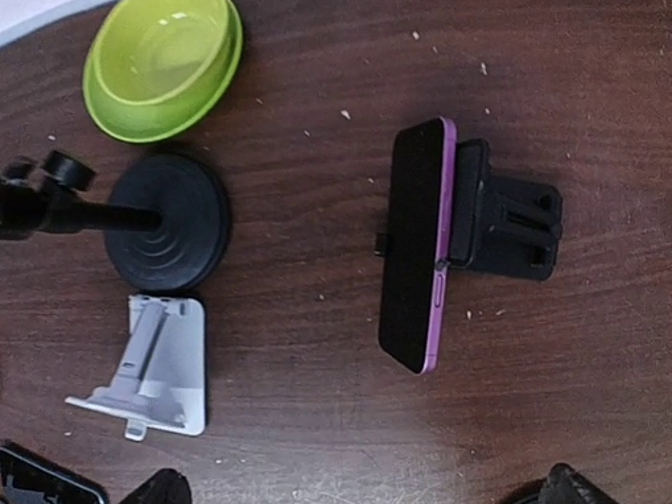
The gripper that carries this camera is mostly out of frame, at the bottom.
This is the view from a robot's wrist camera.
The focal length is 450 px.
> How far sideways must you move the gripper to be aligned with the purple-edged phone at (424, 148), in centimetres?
I'd say 3.7 centimetres right.
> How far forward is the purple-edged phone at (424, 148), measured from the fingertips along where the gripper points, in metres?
It's 0.192 metres.
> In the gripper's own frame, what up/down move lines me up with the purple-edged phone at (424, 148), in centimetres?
It's 4.4 centimetres up.
